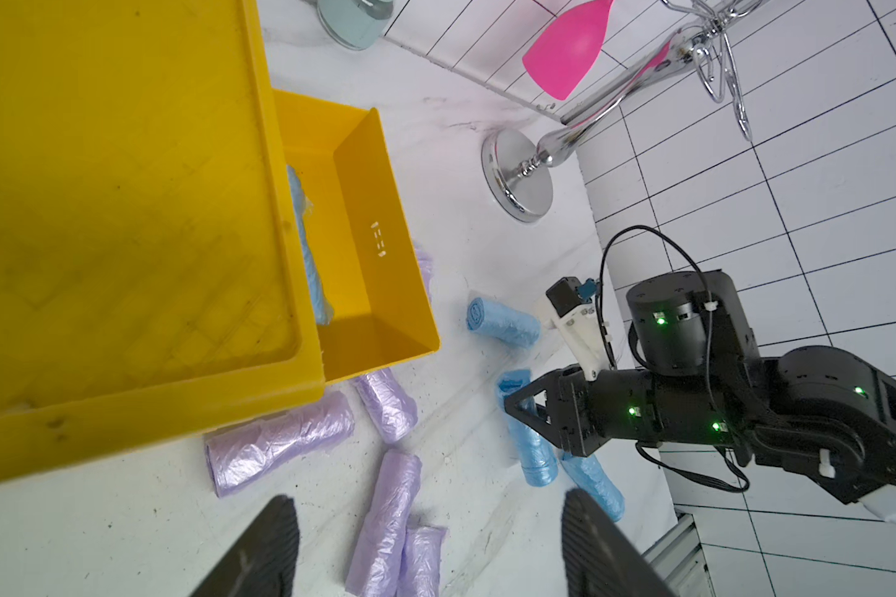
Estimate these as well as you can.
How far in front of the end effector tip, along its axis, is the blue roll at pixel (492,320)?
Still 355mm.

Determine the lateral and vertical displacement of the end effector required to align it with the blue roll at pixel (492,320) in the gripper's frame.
Go 86mm right and 184mm down.

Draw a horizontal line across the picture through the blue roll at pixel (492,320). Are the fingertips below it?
Yes.

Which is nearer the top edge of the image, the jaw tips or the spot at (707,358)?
The spot at (707,358) is nearer the top of the image than the jaw tips.

